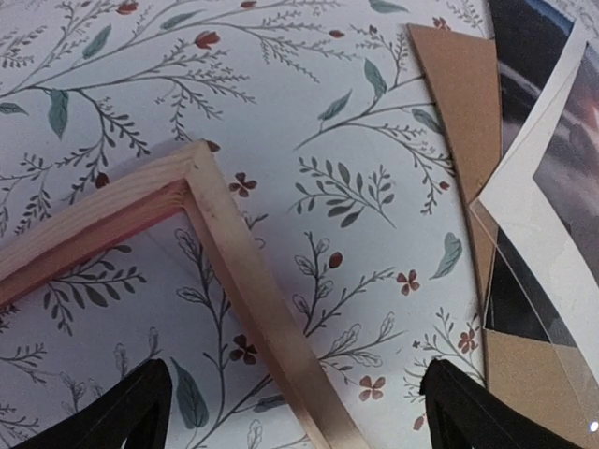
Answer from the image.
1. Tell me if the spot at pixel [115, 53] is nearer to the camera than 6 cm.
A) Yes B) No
B) No
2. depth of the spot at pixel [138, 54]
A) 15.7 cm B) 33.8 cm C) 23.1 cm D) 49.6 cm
A) 15.7 cm
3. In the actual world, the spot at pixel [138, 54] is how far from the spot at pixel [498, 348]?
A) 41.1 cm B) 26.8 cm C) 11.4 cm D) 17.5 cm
B) 26.8 cm
